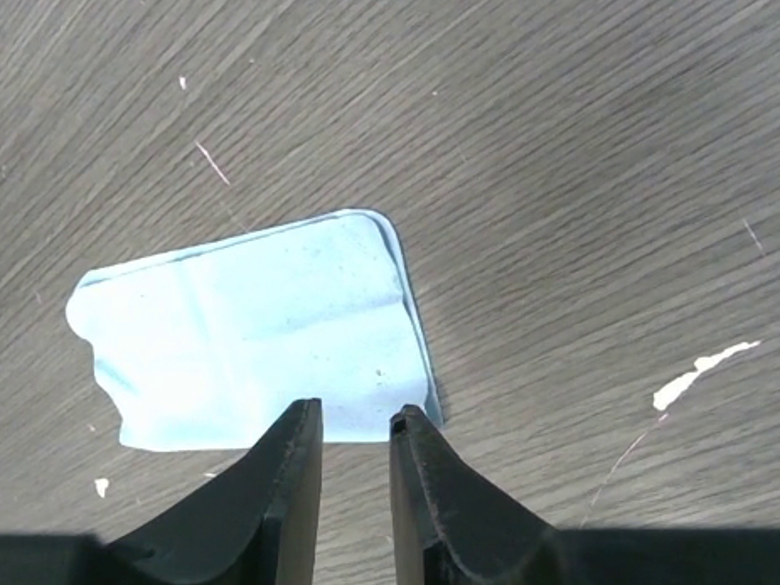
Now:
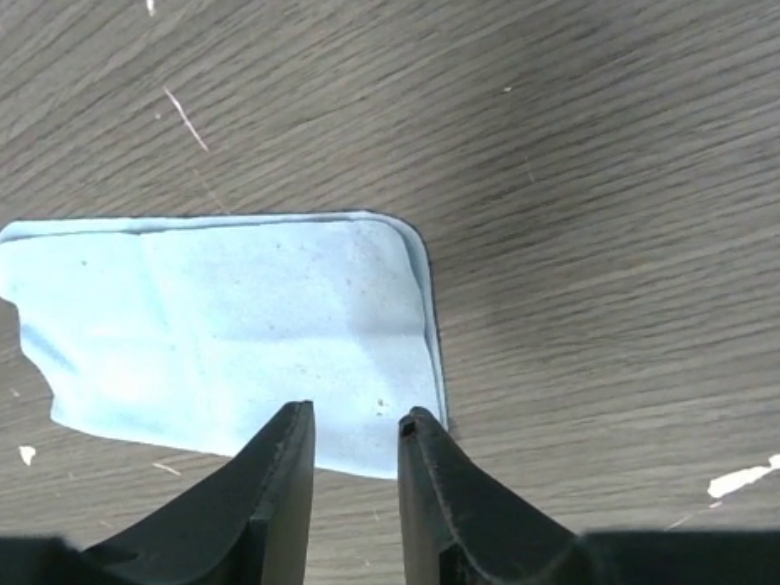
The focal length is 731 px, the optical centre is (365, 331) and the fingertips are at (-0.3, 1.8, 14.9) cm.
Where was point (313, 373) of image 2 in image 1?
[324, 357]
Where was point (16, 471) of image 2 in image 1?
[93, 505]
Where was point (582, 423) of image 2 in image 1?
[540, 361]
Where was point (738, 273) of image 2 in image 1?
[629, 203]
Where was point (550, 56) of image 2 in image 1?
[459, 63]
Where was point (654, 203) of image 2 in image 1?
[554, 159]
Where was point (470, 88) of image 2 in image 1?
[409, 97]
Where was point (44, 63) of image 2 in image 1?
[110, 139]
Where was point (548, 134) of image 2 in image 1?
[469, 121]
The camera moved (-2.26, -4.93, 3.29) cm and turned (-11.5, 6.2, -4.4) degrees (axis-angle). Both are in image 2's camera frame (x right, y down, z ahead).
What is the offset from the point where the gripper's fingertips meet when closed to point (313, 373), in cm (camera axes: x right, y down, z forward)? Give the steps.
Match in image 1: (324, 357)
Lens distortion: small
Without the rotation = (324, 357) rotated by (11.5, -6.2, 4.4) degrees = (246, 202)
Parallax in y = 202 − 373 = -171 px
Pixels from centre = 202 − 331 = -129 px
Depth = (focal length × move down − pixels from centre × move ahead) ÷ parallax = (731 × (-4.93) − (-129) × 3.29) ÷ (-171) = (-3603.83 − (-424.41)) ÷ (-171) = -3179.42 ÷ (-171) = 18.6 cm
Right of the camera = (x − centre x) × depth ÷ focal length = (313 − 365) × 18.6 ÷ 731 = -1.3 cm
Down from the camera = (y − centre y) × depth ÷ focal length = (373 − 331) × 18.6 ÷ 731 = 1.1 cm
Offset = (right, down, depth) − fingertips = (-1.3, 1.1, 18.6) − (-0.3, 1.8, 14.9) = (-1.0, -0.7, 3.7) cm
If I closed now, would that point be between the fingertips? no
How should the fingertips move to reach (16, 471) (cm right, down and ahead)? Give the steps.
Match in image 1: (93, 505)
Lens distortion: small
Without the rotation = (93, 505) rotated by (11.5, -6.2, 4.4) degrees = (-1, 335)
Parallax in y = 335 − 471 = -136 px
Pixels from centre = 335 − 331 = 4 px
Depth = (focal length × move down − pixels from centre × move ahead) ÷ parallax = (731 × (-4.93) − 4 × 3.29) ÷ (-136) = (-3603.83 − 13.16) ÷ (-136) = -3616.99 ÷ (-136) = 26.6 cm
Right of the camera ≈ -12.8 cm
Down from the camera ≈ 5.1 cm
Offset = (right, down, depth) − fingertips = (-12.8, 5.1, 26.6) − (-0.3, 1.8, 14.9) = (-12.5, 3.3, 11.7) cm
If I closed now, would that point be between the fingertips? no
